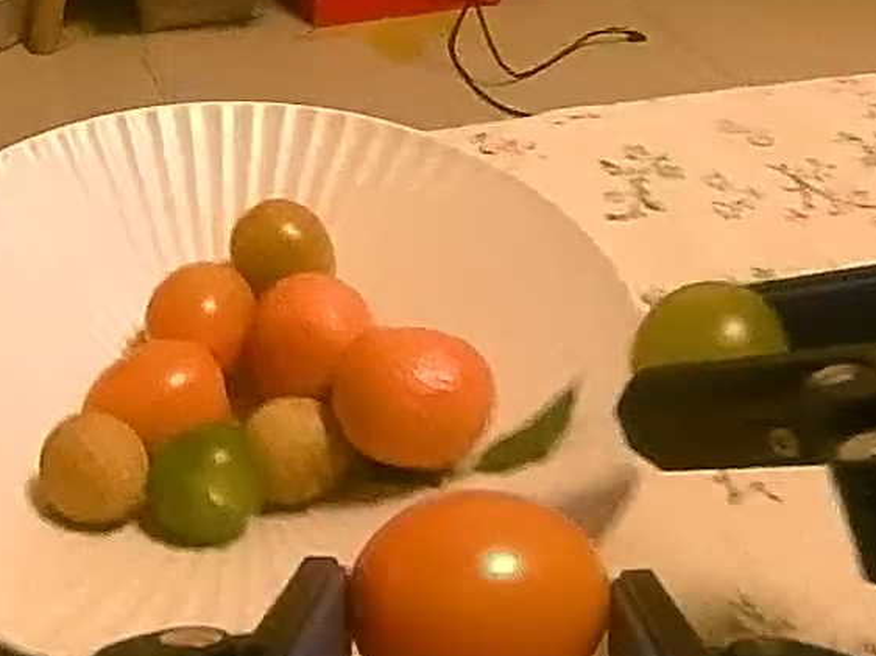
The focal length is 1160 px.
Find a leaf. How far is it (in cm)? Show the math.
Position in the image: (552, 423)
Opposite edges: (490, 473), (574, 409)
Apparent span = √((574 - 490)² + (473 - 409)²) = 106 px
Physical span ≈ 2.6 cm
Distance = focal length · physical span / apparent span = 1160 · 2.6 / 106 = 28.5 cm
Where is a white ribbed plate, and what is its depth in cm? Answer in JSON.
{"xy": [7, 289], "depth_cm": 30.8}
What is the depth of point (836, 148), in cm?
46.8
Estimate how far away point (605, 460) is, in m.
0.27
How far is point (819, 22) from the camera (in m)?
1.38
